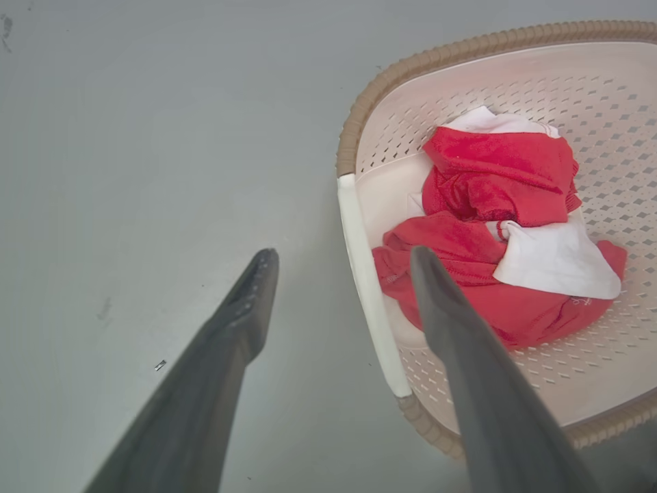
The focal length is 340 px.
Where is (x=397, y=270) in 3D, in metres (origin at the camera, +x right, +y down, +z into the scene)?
(0.067, 0.023, 0.321)

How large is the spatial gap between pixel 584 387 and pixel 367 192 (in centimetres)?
24.5

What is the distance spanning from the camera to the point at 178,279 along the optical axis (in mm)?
340

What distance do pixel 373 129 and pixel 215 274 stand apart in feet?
0.687

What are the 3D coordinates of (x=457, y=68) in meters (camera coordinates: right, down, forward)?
(0.085, -0.118, 0.211)

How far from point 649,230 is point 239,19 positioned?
47.2cm

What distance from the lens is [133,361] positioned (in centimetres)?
33.0

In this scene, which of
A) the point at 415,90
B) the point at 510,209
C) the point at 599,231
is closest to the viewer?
the point at 415,90

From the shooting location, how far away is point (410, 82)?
0.210 meters

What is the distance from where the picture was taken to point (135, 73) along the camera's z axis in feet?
1.152

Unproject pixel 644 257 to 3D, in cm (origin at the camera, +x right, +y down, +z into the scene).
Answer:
(30.8, 1.2, 29.4)

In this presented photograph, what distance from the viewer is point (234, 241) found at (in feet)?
1.132

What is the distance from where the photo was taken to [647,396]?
189 mm

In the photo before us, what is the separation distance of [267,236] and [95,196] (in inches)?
6.93

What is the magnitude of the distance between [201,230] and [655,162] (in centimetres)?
43.5

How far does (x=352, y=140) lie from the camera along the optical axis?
0.197m

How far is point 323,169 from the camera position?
0.354 meters

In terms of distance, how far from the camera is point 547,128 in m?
0.313

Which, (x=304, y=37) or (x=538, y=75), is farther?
(x=304, y=37)

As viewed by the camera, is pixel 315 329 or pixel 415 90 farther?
pixel 315 329

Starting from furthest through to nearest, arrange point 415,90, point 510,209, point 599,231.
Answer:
point 599,231
point 510,209
point 415,90

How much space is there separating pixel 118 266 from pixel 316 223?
0.199 m

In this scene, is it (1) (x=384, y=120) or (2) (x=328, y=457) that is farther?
(2) (x=328, y=457)
